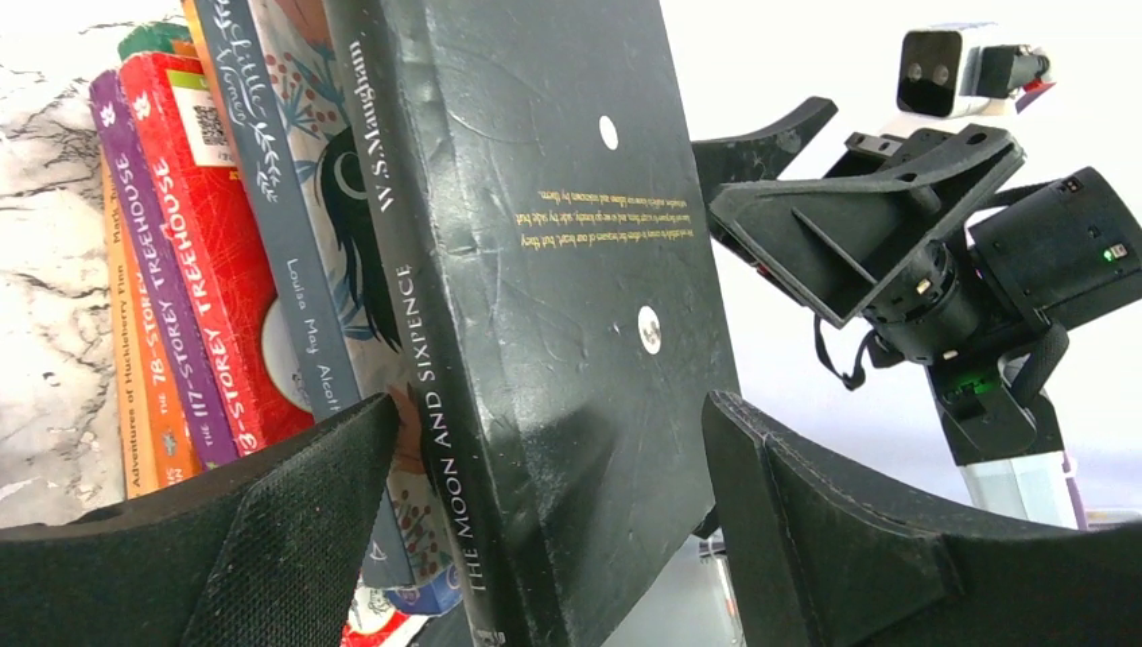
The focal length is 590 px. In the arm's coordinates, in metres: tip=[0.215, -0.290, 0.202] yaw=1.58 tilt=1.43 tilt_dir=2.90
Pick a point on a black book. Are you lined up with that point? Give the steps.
Black book: pixel (517, 117)
Going straight down, the gripper lands at: (547, 403)
Offset right in the image ~ -0.038 m
Offset up in the image ~ 0.056 m
Image right, in the arm's axes = (cos(yaw), sin(yaw)) = (cos(1.58), sin(1.58)) = (-0.009, 1.000)
Image up, in the arm's axes = (-sin(yaw), cos(yaw)) = (-1.000, -0.009)
Move = offset right * image right + offset up * image up = -0.038 * (-0.009, 1.000) + 0.056 * (-1.000, -0.009) = (-0.056, -0.039) m
New position = tip + move = (0.215, -0.290) + (-0.056, -0.039) = (0.159, -0.329) m
Length of the move = sqrt((-0.056)**2 + (-0.039)**2) = 0.068 m
Lined up (within 0.02 m)? 0.068 >= 0.02, so no
